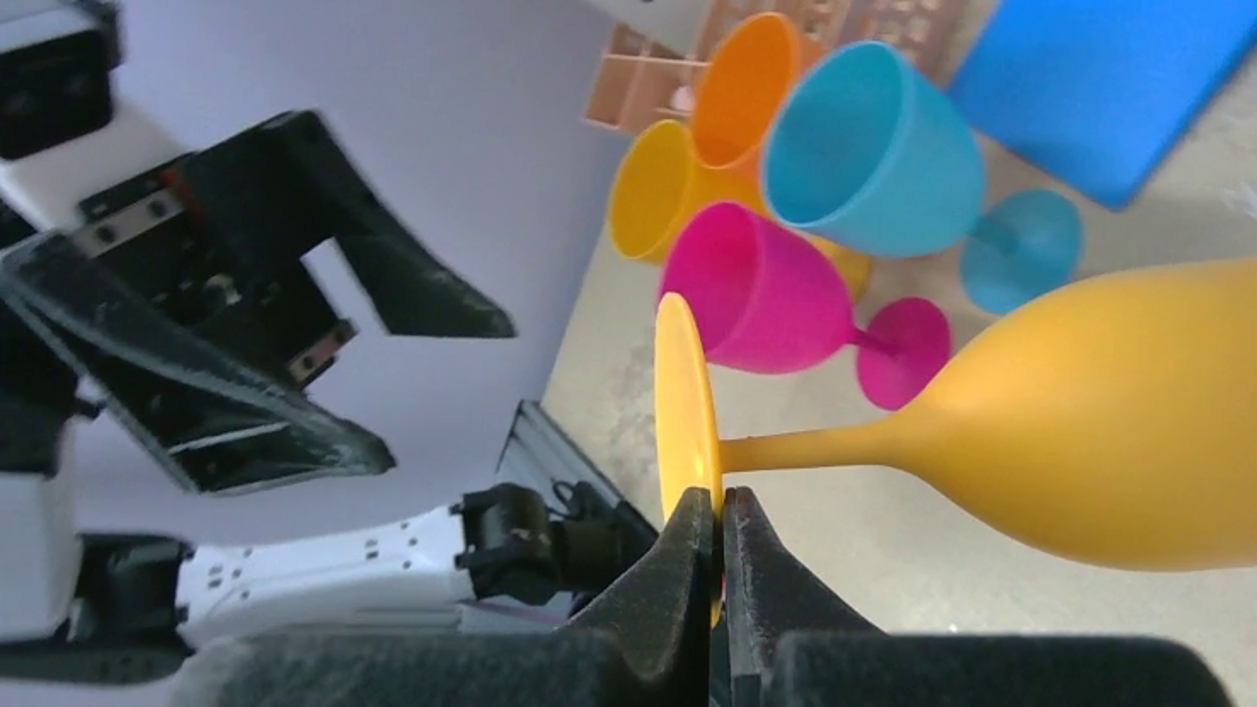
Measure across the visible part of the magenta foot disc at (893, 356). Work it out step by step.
True size ≈ 7.0 cm
Endpoints: (862, 388), (940, 311)
Size in the image = sqrt((940 - 862)^2 + (388 - 311)^2) = 110 px
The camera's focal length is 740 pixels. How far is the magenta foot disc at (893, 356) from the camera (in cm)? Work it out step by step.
Depth = focal length * true size / size in the image = 740 * 7.0 / 110 = 47.1 cm
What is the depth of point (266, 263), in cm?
29.3
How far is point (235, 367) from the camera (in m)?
0.245
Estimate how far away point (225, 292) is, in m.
0.286
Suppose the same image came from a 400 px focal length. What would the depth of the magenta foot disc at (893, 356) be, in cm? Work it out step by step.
Depth = focal length * true size / size in the image = 400 * 7.0 / 110 = 25.5 cm
